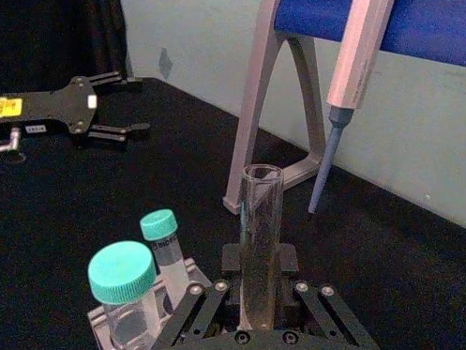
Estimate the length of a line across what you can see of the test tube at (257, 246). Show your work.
True span ≈ 1.4 cm
Opposite edges: (240, 246), (276, 247)
Apparent span = sqrt((276 - 240)^2 + (247 - 246)^2) = 36 px
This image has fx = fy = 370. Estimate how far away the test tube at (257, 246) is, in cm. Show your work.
Depth = focal length * true span / apparent span = 370 * 1.4 / 36 = 14.4 cm
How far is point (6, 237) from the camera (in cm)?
40.8
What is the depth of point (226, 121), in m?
0.656
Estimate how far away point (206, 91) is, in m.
0.738
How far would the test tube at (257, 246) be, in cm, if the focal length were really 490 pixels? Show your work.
Depth = focal length * true span / apparent span = 490 * 1.4 / 36 = 19.1 cm
